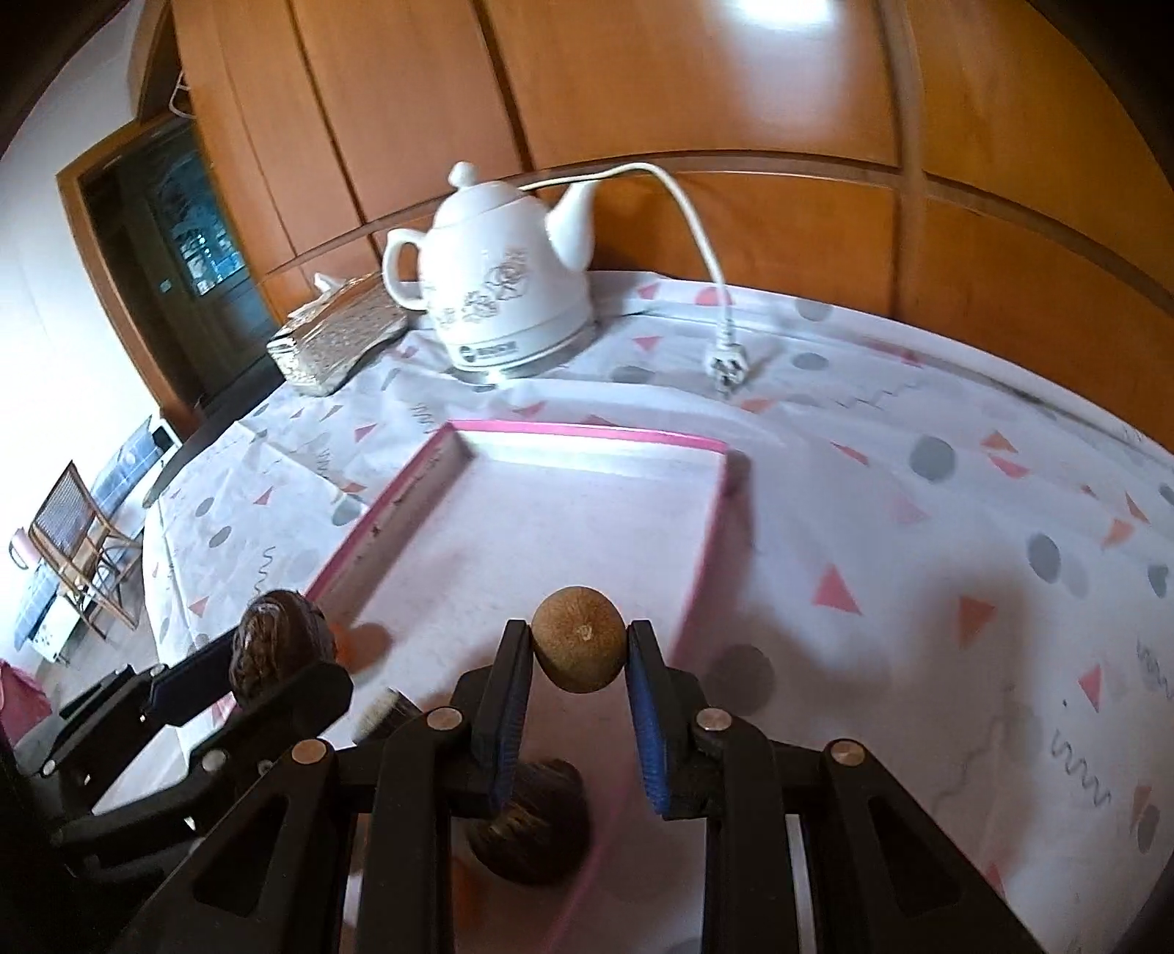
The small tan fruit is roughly 0.9 inches across.
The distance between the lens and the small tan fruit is 4.2 inches.
